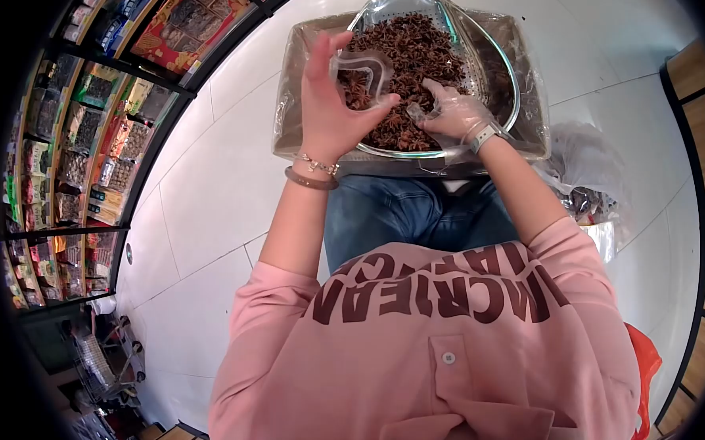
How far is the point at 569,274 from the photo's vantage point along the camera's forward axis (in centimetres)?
17.4

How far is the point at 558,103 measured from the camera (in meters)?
0.51

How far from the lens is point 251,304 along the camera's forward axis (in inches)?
9.96

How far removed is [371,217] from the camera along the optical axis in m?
0.52

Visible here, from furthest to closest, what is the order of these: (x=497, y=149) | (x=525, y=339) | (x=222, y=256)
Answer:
(x=222, y=256) → (x=497, y=149) → (x=525, y=339)

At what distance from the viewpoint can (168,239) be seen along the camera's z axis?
1076mm

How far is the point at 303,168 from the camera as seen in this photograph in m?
0.26

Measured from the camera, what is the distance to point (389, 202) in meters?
0.54

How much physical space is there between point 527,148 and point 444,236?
0.948 feet

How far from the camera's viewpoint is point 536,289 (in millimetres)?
187

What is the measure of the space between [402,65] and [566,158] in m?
0.46

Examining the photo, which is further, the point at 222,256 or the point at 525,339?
the point at 222,256

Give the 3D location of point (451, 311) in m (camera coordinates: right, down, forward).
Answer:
(0.088, 0.084, 0.198)

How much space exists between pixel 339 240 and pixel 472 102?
14.92 inches

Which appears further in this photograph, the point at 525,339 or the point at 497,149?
the point at 497,149

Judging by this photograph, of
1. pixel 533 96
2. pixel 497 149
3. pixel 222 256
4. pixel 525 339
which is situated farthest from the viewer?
pixel 222 256

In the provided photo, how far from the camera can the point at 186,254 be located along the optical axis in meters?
1.02

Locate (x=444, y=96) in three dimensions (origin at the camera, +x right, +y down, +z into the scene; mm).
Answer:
(141, -194, 327)

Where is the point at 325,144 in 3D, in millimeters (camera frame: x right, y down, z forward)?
(-28, -76, 239)

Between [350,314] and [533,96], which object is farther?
[533,96]

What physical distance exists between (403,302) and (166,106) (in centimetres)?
139.3

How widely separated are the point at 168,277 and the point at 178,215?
0.38 m

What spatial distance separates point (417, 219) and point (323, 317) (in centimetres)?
40.0
